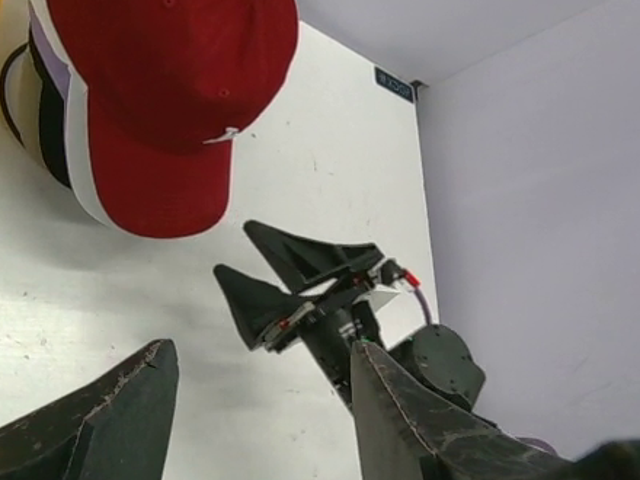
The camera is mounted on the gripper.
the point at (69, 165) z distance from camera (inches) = 17.6
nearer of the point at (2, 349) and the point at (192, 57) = point at (192, 57)
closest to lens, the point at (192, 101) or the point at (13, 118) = point at (192, 101)
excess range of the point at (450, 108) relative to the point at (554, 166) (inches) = 6.2
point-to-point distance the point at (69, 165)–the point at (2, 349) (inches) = 6.6
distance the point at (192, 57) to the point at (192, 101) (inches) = 1.2
